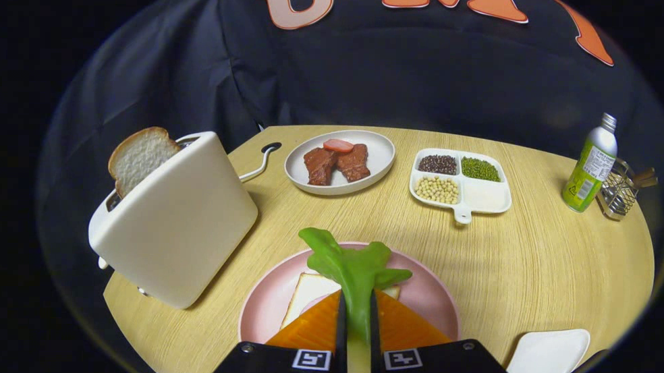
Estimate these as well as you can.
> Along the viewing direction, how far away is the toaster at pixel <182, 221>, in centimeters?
20.1 centimeters
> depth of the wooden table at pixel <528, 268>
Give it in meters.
0.164 meters
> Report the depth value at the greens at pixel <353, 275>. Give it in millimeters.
147 millimeters
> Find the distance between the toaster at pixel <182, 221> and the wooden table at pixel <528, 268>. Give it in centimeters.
40.1 centimeters
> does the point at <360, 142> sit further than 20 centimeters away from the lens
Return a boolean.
True
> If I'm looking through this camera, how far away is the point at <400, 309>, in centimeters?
10.2 centimeters
